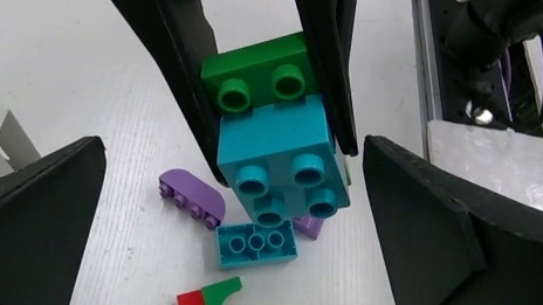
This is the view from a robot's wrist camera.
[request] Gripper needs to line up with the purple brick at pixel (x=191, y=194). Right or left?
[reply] Left.
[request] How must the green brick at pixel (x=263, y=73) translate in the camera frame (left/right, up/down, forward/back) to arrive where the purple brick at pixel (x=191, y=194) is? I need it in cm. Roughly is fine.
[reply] Left by 5 cm, down by 9 cm, forward by 25 cm.
